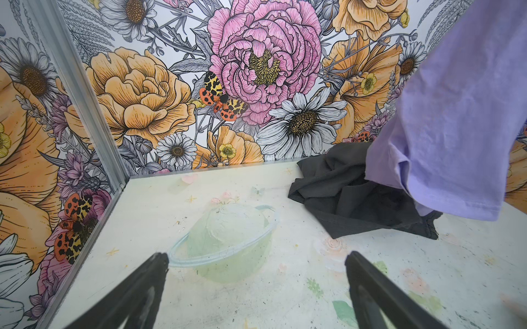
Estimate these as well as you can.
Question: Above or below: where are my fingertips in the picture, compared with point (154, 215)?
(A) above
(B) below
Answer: B

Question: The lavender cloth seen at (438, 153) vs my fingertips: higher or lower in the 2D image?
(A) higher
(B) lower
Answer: A

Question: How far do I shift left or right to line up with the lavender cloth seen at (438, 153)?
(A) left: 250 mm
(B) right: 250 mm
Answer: B

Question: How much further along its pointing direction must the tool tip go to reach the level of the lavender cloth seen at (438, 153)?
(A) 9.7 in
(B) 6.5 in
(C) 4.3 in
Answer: B

